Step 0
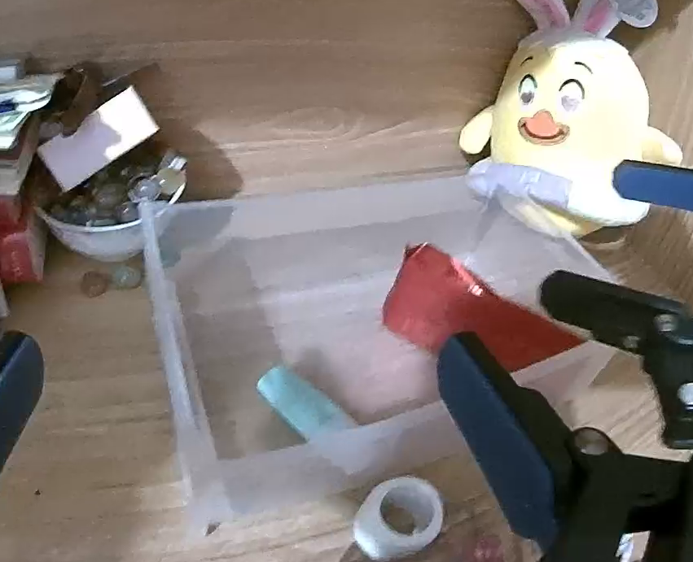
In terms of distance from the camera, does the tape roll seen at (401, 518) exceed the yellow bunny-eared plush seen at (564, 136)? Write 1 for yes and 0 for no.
0
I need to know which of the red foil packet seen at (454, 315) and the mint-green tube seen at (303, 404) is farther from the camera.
red foil packet
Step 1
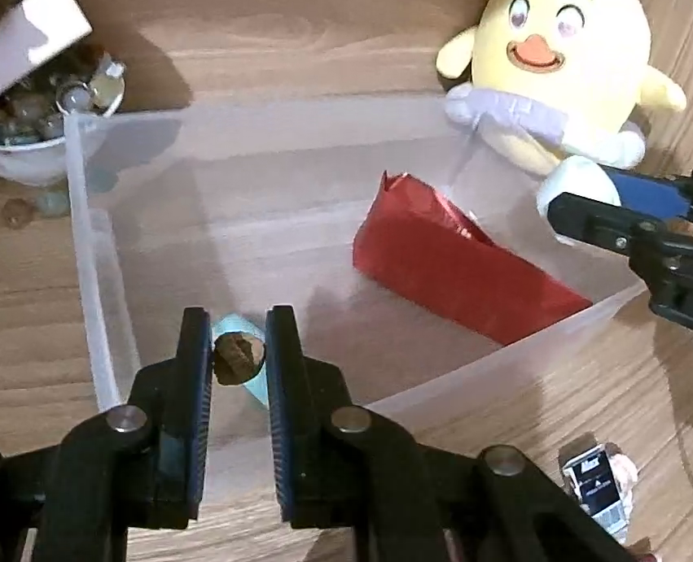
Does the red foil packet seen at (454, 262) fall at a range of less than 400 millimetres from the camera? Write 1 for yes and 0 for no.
1
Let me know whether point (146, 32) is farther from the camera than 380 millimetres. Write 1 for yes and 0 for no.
0
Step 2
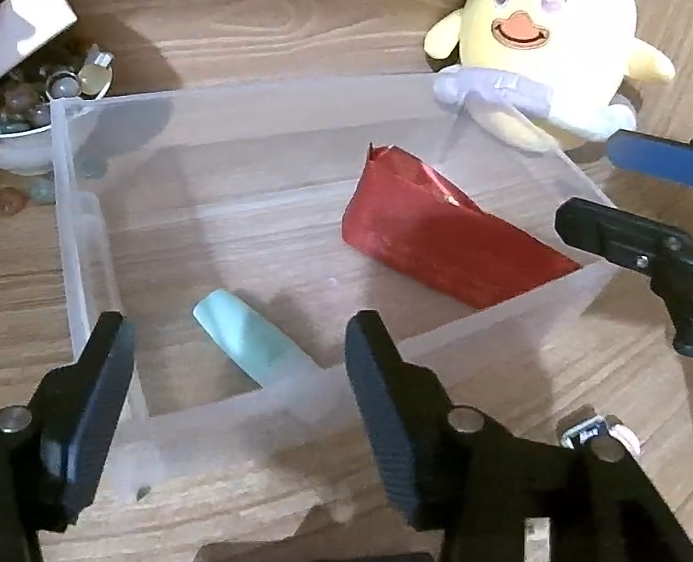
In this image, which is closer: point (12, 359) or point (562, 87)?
point (12, 359)
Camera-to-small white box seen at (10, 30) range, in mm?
188
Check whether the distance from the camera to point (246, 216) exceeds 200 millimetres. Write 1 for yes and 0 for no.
1
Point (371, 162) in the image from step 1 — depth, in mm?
302
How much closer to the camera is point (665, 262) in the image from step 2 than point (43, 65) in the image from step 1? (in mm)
76
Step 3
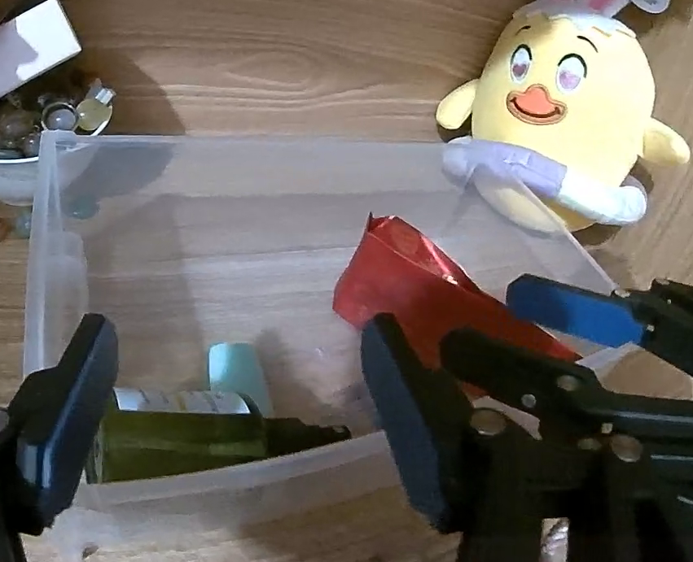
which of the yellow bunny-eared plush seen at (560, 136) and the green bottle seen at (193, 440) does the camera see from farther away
yellow bunny-eared plush
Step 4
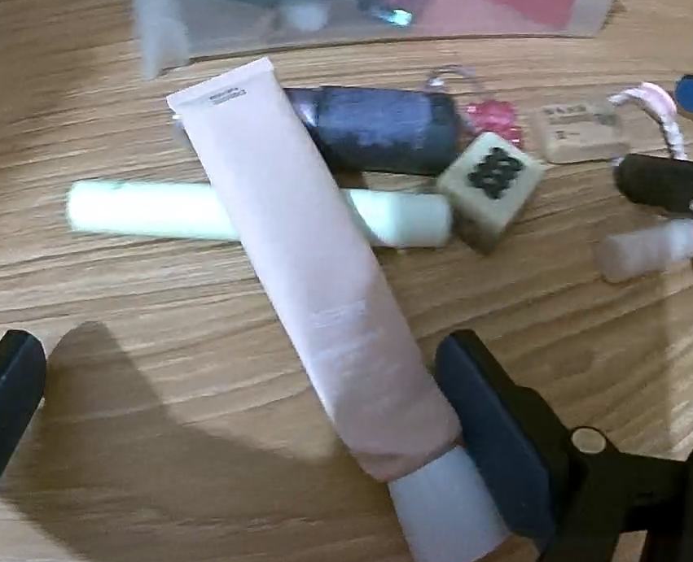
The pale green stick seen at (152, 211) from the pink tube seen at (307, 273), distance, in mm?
48
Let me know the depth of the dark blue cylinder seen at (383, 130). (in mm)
142
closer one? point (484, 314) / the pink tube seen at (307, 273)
pink tube seen at (307, 273)
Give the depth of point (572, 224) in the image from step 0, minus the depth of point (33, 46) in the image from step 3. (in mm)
202
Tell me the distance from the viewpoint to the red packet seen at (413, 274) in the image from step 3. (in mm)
232
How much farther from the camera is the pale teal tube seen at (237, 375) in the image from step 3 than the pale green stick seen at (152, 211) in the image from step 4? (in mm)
79
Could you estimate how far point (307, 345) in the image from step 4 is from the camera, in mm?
111
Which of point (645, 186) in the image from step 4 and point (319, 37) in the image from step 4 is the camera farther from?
point (319, 37) in the image from step 4
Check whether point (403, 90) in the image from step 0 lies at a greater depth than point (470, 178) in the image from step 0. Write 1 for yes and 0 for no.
1
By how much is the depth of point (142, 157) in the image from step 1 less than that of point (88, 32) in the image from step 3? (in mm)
41
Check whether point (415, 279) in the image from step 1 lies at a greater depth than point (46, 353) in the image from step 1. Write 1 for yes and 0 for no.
1
